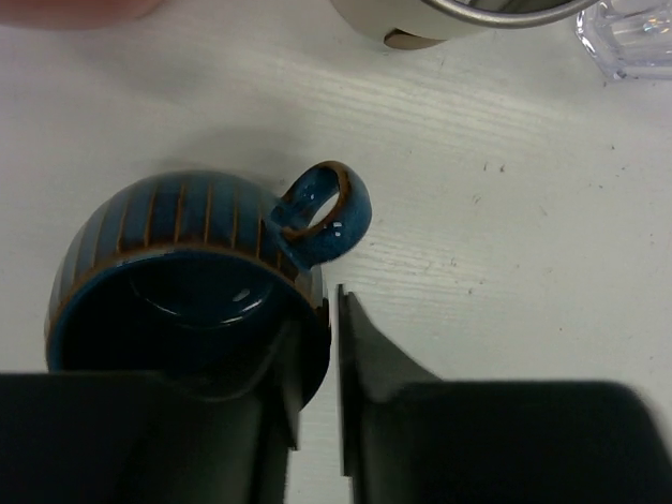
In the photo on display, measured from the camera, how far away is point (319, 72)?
161mm

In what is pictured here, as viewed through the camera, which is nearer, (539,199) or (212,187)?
(212,187)

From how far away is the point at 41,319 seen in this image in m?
0.180

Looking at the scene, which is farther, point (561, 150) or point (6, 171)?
point (561, 150)

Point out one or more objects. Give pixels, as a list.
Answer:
- dark blue cup (175, 261)

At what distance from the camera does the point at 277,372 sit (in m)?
0.088

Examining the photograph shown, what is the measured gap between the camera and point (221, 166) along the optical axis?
6.62 inches

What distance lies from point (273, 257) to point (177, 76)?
8.8 cm

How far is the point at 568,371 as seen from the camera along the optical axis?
22.1cm

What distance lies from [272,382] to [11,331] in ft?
0.531

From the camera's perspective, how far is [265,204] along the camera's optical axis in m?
0.130

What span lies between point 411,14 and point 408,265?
112mm

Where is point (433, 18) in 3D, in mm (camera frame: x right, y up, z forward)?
(22, 53, 94)

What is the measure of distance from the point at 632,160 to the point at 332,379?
0.174 meters

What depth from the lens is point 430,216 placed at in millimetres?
184

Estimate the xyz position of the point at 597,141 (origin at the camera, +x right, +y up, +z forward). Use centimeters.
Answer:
(11.6, 4.9, 18.2)

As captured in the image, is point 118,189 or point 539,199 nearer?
point 118,189

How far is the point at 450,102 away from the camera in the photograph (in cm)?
17.0
